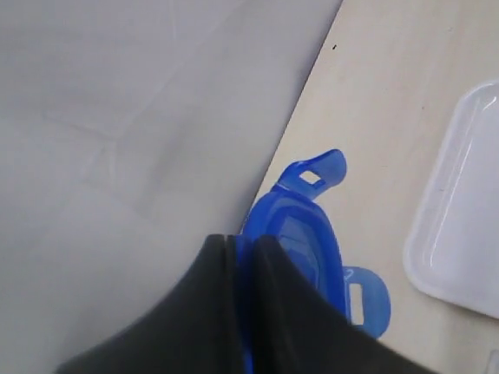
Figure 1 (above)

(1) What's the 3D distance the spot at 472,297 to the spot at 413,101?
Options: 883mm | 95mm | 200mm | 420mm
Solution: 200mm
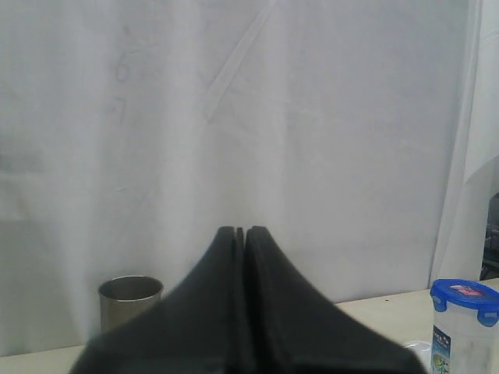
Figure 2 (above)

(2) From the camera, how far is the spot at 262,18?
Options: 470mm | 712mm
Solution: 712mm
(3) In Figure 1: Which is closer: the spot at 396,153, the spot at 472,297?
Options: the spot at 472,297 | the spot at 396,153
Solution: the spot at 472,297
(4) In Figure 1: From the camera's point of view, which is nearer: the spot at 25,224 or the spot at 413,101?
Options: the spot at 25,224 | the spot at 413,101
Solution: the spot at 25,224
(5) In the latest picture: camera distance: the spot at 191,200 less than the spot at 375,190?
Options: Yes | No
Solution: Yes
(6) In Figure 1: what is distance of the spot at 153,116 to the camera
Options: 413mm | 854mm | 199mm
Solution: 413mm
